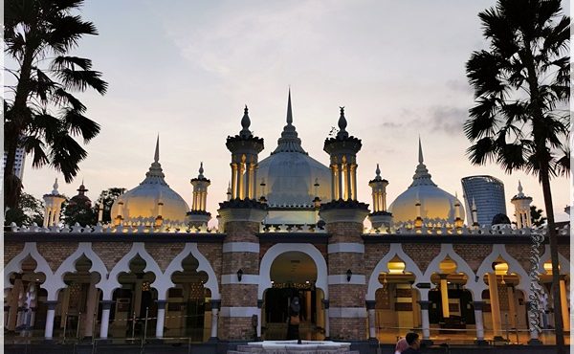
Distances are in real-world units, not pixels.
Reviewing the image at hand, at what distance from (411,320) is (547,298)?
707 cm

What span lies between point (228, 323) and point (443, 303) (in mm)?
13232

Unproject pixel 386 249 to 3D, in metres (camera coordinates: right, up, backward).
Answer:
(3.84, -2.78, -18.56)

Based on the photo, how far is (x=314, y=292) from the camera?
30766 millimetres

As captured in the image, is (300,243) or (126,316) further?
(126,316)

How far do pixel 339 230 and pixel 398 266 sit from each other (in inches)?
262

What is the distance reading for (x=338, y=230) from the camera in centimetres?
1830

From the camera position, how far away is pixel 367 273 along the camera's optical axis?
1831cm

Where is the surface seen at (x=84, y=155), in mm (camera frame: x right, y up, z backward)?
(-5676, 604, -13539)

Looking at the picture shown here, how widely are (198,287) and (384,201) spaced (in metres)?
12.5

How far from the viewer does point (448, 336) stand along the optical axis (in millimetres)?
23234

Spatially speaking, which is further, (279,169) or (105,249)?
(279,169)

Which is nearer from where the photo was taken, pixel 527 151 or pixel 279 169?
pixel 527 151

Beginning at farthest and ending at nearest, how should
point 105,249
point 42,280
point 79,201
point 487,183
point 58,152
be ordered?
point 487,183 > point 79,201 > point 42,280 > point 105,249 > point 58,152

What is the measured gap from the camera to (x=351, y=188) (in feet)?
62.1

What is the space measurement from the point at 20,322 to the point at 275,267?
16.9m

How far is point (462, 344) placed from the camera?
1791cm

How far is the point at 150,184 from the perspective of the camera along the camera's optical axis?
3139cm

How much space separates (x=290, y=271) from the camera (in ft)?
84.0

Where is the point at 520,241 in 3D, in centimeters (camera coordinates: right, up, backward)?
(909, -251, -1875)

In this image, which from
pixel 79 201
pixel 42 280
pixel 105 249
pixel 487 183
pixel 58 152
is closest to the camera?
pixel 58 152

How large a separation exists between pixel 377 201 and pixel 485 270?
1231 centimetres

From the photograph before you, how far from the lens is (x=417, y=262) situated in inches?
730
